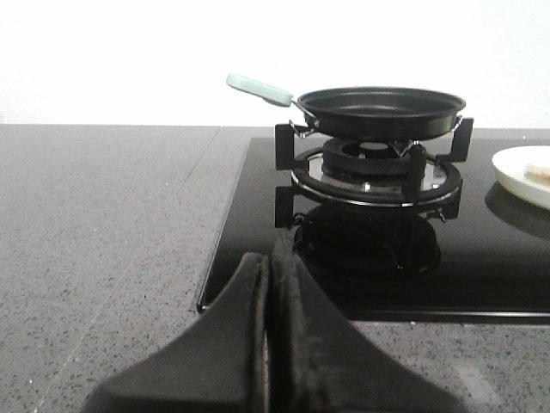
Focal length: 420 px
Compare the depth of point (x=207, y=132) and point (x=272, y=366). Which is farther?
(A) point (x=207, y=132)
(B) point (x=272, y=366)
A
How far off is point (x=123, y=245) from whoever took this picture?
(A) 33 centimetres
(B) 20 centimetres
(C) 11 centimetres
A
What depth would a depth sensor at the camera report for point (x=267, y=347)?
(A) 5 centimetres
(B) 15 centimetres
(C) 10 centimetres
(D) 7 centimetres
C
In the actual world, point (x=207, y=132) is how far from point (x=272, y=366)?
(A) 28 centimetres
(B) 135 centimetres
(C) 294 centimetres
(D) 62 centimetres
D
